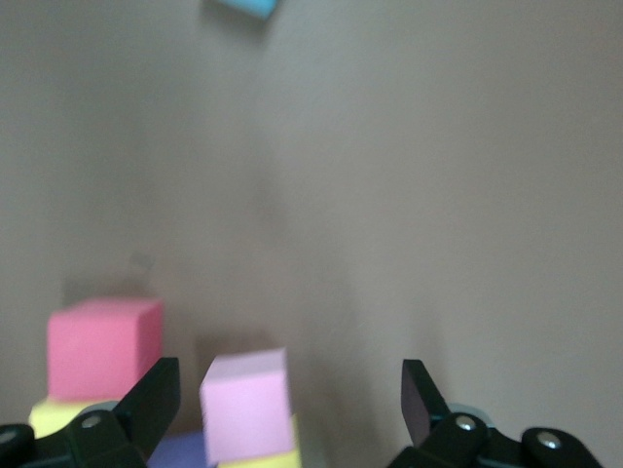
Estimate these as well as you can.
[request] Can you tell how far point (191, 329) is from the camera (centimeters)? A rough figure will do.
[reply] Approximately 32 centimeters.
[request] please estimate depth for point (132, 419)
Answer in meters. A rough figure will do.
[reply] About 0.11 meters.
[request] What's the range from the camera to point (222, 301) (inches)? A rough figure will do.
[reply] Depth: 13 inches.
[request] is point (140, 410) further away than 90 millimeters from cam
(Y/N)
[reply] Y.
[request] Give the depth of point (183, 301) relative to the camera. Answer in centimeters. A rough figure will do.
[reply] Estimated at 32 centimeters.
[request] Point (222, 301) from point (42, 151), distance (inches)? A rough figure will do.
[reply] 8 inches
